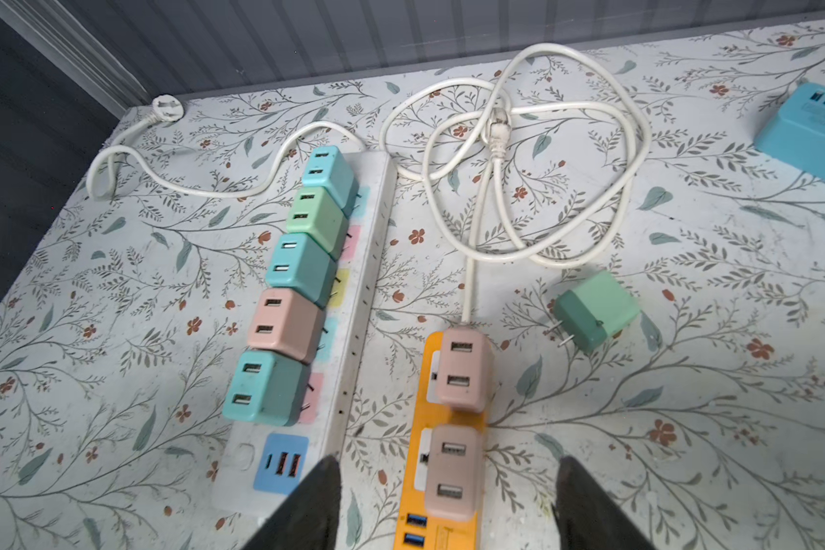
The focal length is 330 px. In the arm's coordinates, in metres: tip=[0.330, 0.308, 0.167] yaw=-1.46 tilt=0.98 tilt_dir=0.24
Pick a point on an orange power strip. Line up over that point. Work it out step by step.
Orange power strip: at (438, 548)
Spot straight below the gripper: (493, 480)
Gap right in the image ≈ -0.032 m
Gap up in the image ≈ -0.034 m
Image right, in the arm's axes = (cos(yaw), sin(yaw)) = (cos(-1.46), sin(-1.46)) = (0.111, -0.994)
Image up, in the arm's axes = (-sin(yaw), cos(yaw)) = (0.994, 0.111)
Move = gap right × image right + gap up × image up = -0.032 × (0.111, -0.994) + (-0.034) × (0.994, 0.111) = (-0.037, 0.028) m
New position = tip + move = (0.330, 0.308) + (-0.037, 0.028) = (0.293, 0.336) m
Length of the move = √((-0.037)² + 0.028²) = 0.046 m
Lined up before the move (within 0.02 m)? 0.046 ≥ 0.02, so no
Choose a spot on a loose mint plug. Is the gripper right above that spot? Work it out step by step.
Loose mint plug: at (599, 311)
Spot straight below the gripper: (493, 480)
Gap right in the image ≈ 0.084 m
Gap up in the image ≈ 0.099 m
Image right, in the arm's axes = (cos(yaw), sin(yaw)) = (cos(-1.46), sin(-1.46)) = (0.111, -0.994)
Image up, in the arm's axes = (-sin(yaw), cos(yaw)) = (0.994, 0.111)
Move = gap right × image right + gap up × image up = 0.084 × (0.111, -0.994) + 0.099 × (0.994, 0.111) = (0.108, -0.073) m
New position = tip + move = (0.330, 0.308) + (0.108, -0.073) = (0.438, 0.235) m
Length of the move = √(0.108² + (-0.073)²) = 0.130 m
Lined up (within 0.02 m)? 0.130 ≥ 0.02, so no
